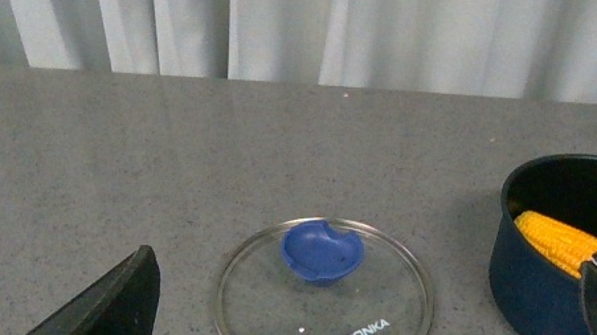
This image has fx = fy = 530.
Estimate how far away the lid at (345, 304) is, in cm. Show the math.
Real size ≈ 16.6 cm
Opposite edges: (215, 304), (433, 304)
Size in pixels = 433 - 215 = 218 px
Distance from the camera = focal length * real size / size in pixels = 530 * 16.6 / 218 = 40.4 cm
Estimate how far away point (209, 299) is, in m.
0.404
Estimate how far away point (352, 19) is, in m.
0.682
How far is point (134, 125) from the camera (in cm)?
64.3
